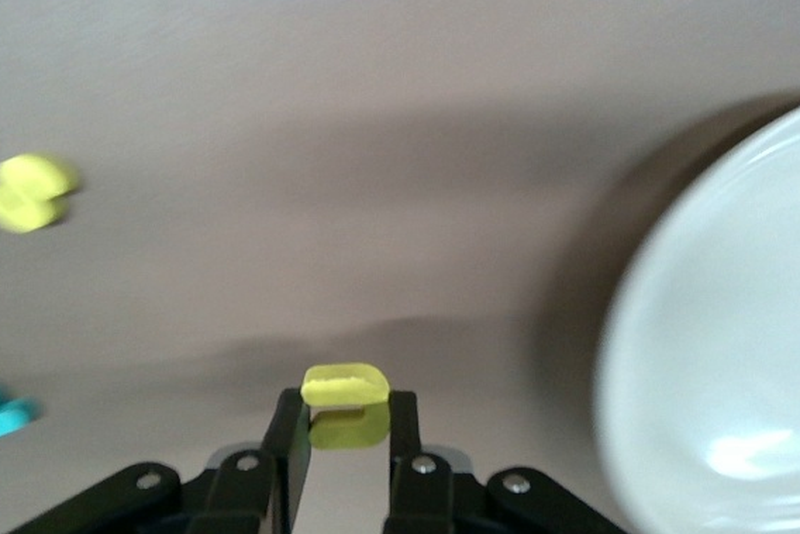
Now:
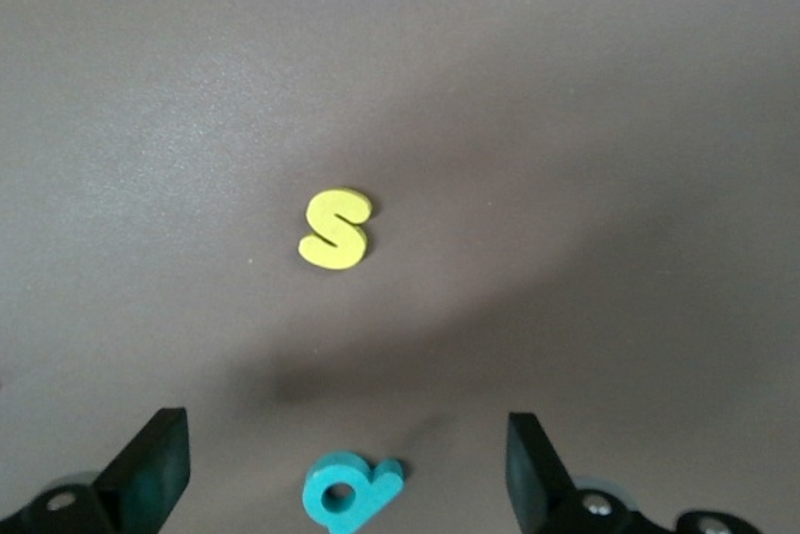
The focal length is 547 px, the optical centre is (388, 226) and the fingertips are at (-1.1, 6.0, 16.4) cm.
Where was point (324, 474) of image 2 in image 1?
out of view
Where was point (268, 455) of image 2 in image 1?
out of view
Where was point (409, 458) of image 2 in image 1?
[44, 405]
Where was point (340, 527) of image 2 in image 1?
out of view
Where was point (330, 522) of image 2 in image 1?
out of view
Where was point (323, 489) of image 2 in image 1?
out of view
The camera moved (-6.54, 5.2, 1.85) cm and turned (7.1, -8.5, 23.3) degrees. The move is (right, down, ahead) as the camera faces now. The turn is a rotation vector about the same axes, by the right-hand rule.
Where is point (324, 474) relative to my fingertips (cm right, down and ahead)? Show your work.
In image 1: out of view, so can't triangulate
Depth by eye ≈ 17.9 cm
Right of the camera = (x - centre x) × depth / focal length = (324 - 388) × 17.9 / 547 = -2.1 cm
Down from the camera = (y - centre y) × depth / focal length = (474 - 226) × 17.9 / 547 = 8.1 cm
Offset = (right, down, depth) - fingertips = (-2.1, 8.1, 17.9) - (-1.1, 6.0, 16.4) = (-1.0, 2.1, 1.5) cm
Between the fingers? no
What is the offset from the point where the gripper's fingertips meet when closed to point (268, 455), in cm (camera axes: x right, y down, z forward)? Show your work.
In image 1: out of view, so can't triangulate
Depth by eye ≈ 18.6 cm
Right of the camera = (x - centre x) × depth / focal length = (268 - 388) × 18.6 / 547 = -4.1 cm
Down from the camera = (y - centre y) × depth / focal length = (455 - 226) × 18.6 / 547 = 7.8 cm
Offset = (right, down, depth) - fingertips = (-4.1, 7.8, 18.6) - (-1.1, 6.0, 16.4) = (-3.0, 1.8, 2.2) cm
Between the fingers? no
